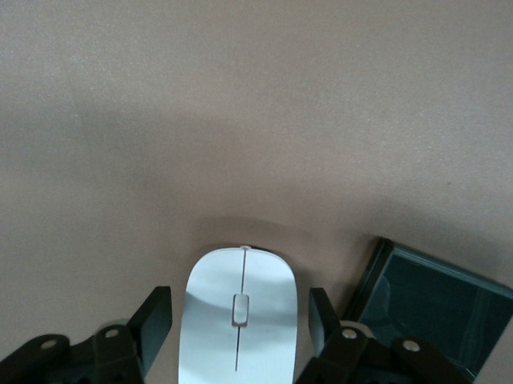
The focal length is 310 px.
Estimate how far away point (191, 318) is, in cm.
14.5
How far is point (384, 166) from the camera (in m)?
0.153
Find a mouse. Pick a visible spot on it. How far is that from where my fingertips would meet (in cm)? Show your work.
Where the fingertips would meet: pixel (239, 312), depth ≈ 16.4 cm
Mouse: pixel (239, 319), depth ≈ 14.4 cm
Ahead = object depth - fingertip depth = 14.4 - 16.4 = -2.0 cm
Right of the fingertips ≈ 0.1 cm
Down from the fingertips ≈ -0.5 cm
Total distance = √(ahead² + right² + down²) = √((-2.0)² + 0.1² + (-0.5)²) = 2.1 cm
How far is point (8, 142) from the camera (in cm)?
15.2
